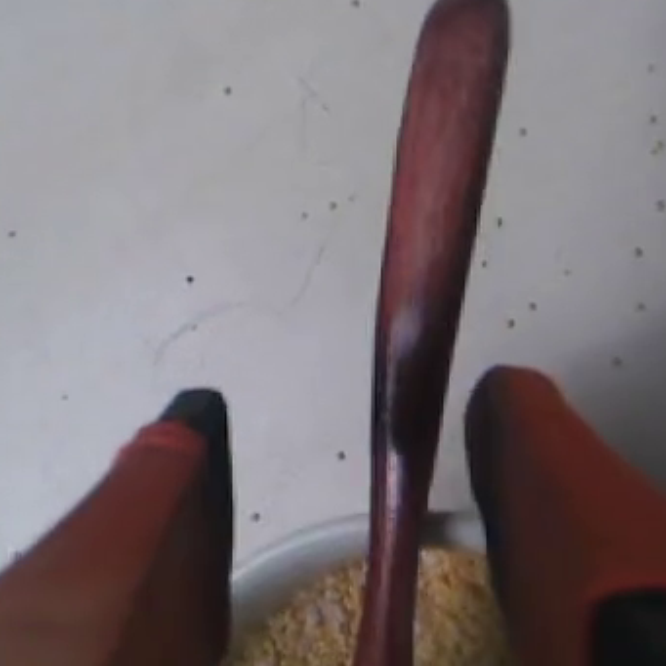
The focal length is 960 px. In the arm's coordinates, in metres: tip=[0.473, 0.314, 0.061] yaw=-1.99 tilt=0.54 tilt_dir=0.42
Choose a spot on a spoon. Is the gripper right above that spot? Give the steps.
Spoon: at (463, 36)
Where the gripper would land: (409, 431)
Offset right in the image: about 0.007 m
Offset up in the image: about 0.057 m
Image right, in the arm's axes = (cos(yaw), sin(yaw)) = (cos(-1.99), sin(-1.99)) = (-0.407, -0.913)
Image up, in the arm's axes = (-sin(yaw), cos(yaw)) = (0.913, -0.407)
Move = offset right * image right + offset up * image up = 0.007 * (-0.407, -0.913) + 0.057 * (0.913, -0.407) = (0.049, -0.030) m
Goal = tip + move = (0.473, 0.314) + (0.049, -0.030) = (0.522, 0.284) m
Distance to move = sqrt(0.049^2 + (-0.030)^2) = 0.057 m
Lined up (within 0.02 m)? 0.057 >= 0.02, so no
